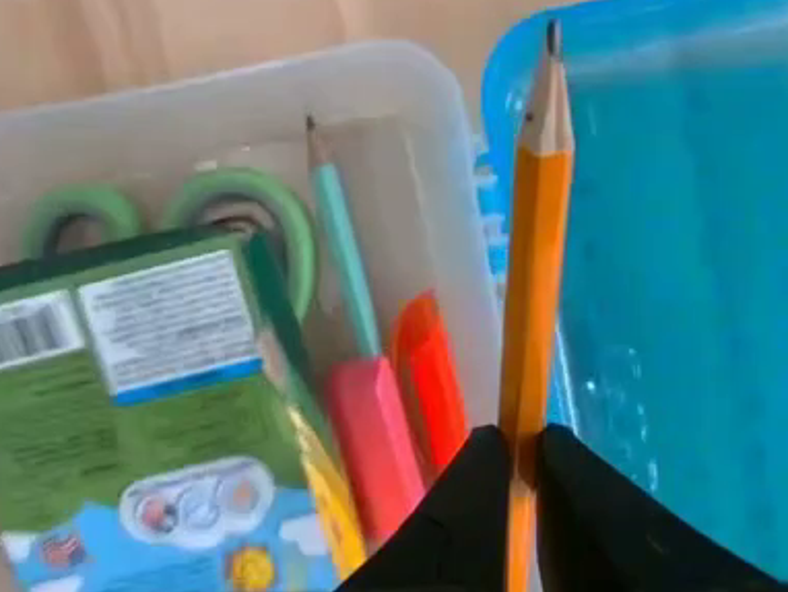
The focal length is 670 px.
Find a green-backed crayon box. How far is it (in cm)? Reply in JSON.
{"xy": [120, 368], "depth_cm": 14.0}
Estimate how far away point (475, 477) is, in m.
0.085
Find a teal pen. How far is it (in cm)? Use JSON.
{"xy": [331, 199], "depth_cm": 17.0}
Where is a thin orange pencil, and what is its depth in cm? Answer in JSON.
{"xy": [541, 184], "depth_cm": 8.2}
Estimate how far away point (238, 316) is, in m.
0.142
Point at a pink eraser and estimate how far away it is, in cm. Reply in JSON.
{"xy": [362, 395], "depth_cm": 17.3}
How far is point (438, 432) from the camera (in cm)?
17.7
